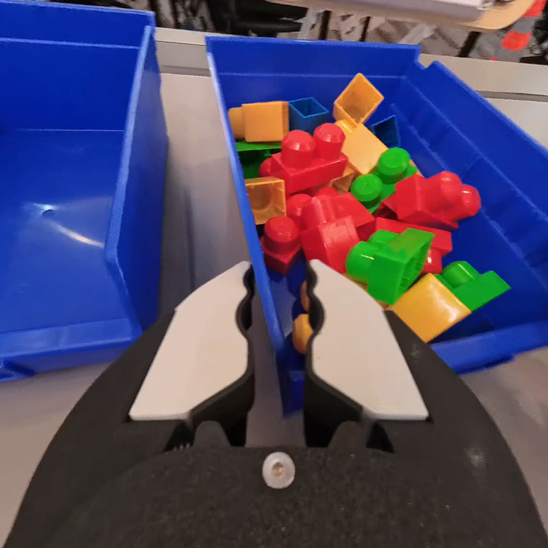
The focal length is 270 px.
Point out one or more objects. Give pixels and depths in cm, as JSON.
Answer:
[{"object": "blue bin", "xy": [309, 61], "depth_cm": 26.2}]

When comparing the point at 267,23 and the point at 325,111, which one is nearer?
the point at 325,111

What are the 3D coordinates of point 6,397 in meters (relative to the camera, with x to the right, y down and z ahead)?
(-0.161, 0.075, 0.164)

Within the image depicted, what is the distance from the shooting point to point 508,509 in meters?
0.04

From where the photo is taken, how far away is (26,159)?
282 millimetres

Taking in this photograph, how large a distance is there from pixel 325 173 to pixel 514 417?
232 mm

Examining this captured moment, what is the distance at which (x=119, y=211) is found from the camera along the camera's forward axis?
118 mm

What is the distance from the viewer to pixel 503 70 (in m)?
0.56

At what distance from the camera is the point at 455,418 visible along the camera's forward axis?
0.06 m

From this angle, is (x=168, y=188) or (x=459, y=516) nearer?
(x=459, y=516)

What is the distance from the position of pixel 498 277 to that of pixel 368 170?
0.14 m

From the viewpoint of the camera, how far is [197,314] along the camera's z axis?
92mm

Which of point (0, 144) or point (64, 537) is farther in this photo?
point (0, 144)

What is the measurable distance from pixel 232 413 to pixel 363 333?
4.5 centimetres

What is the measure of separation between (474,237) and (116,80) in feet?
1.23

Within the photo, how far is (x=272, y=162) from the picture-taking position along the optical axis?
235 mm

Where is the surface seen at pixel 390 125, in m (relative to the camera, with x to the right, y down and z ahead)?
(0.123, -0.156, 0.286)

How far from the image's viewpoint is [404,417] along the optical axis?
0.06 m
